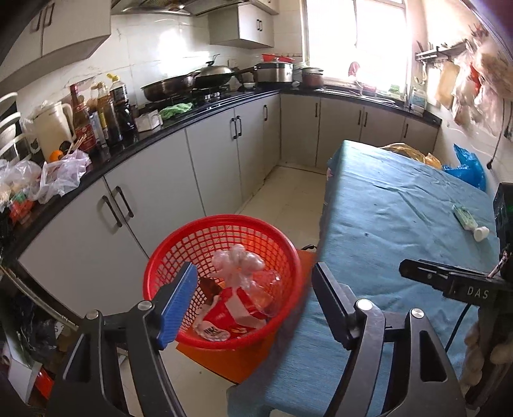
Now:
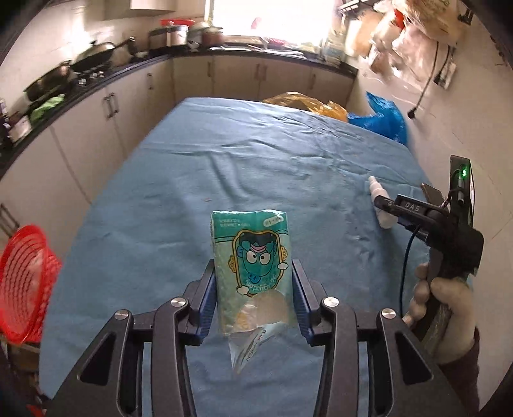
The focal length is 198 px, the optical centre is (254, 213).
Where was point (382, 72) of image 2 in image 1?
[463, 124]
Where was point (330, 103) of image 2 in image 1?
[429, 155]
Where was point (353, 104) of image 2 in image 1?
[439, 154]
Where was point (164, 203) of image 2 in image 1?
[394, 220]
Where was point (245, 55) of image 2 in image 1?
[346, 100]
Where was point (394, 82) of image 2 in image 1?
[474, 135]
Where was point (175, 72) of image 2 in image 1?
[282, 107]
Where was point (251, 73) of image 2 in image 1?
[354, 118]
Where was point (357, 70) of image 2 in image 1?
[440, 120]
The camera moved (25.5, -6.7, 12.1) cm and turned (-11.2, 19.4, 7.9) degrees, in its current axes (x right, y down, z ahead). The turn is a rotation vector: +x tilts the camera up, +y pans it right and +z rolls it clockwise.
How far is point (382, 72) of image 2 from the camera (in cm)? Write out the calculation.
Match in image 1: (463, 124)
Lens distortion: too large to triangulate
Depth by eye ≈ 73.0 cm
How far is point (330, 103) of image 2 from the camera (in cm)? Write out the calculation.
Match in image 1: (429, 155)
Lens distortion: too large to triangulate
Depth by eye ≈ 80.2 cm
